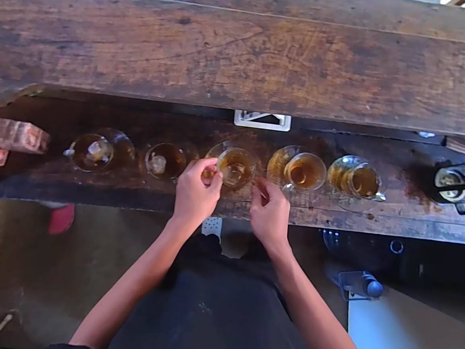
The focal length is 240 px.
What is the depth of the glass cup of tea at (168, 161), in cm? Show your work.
Edge pixels: (144, 160), (186, 160)
Actual size ≈ 9.0 cm
Size in the image = 186 - 144 = 42 px
Depth = focal length × actual size / size in the image = 240 × 9.0 / 42 = 51.4 cm
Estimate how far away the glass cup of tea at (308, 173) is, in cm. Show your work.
Edge pixels: (283, 171), (326, 171)
Actual size ≈ 9.6 cm
Size in the image = 326 - 283 = 43 px
Depth = focal length × actual size / size in the image = 240 × 9.6 / 43 = 53.6 cm
